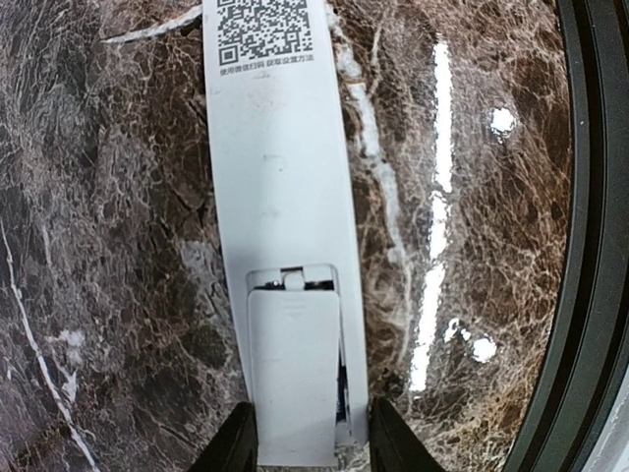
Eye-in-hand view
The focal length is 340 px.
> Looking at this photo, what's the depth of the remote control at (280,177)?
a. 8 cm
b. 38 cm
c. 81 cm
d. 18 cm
a
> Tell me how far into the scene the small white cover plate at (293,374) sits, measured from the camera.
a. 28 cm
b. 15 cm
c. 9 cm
c
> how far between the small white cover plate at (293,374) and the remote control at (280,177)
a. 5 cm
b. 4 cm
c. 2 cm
a
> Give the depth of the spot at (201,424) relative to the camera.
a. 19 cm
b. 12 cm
b
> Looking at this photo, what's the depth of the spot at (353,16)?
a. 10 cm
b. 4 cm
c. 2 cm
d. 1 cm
a
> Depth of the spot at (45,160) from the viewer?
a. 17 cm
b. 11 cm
b
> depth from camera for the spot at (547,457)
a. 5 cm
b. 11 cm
b
